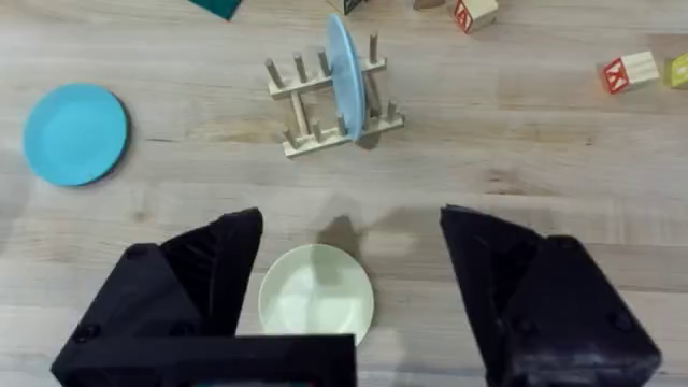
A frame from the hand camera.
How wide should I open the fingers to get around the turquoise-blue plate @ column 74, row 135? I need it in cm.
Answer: 11.9 cm, roughly.
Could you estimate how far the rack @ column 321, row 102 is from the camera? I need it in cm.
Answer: Roughly 42.6 cm.
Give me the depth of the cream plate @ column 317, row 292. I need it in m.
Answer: Approximately 0.393 m.
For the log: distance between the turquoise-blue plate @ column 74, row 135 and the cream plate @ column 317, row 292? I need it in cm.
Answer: Roughly 31.6 cm.
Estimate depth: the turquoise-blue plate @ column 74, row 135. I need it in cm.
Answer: Around 42.9 cm.
